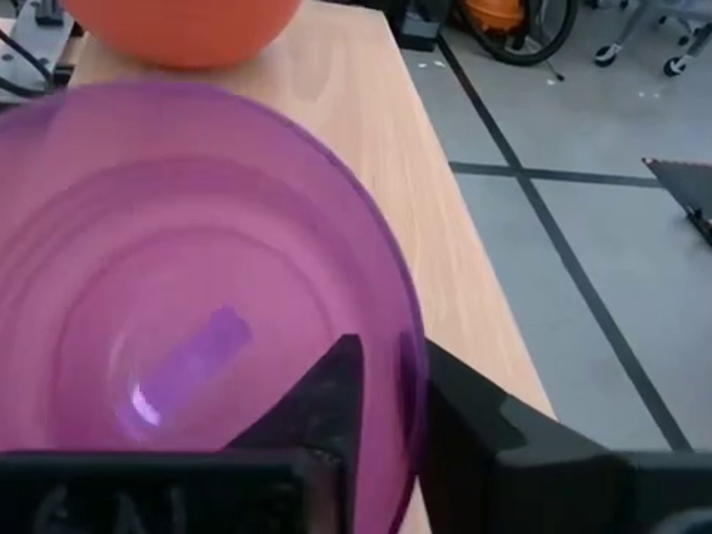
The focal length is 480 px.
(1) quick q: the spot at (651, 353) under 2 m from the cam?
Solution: Yes.
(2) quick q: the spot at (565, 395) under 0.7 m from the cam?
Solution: No.
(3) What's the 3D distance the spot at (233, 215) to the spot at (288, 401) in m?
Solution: 0.075 m.
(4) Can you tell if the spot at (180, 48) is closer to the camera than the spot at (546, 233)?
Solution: Yes.
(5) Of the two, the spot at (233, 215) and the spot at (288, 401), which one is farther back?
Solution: The spot at (233, 215).
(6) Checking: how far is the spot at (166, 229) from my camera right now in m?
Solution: 0.132 m.
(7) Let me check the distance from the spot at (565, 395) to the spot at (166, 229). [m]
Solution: 1.444 m.
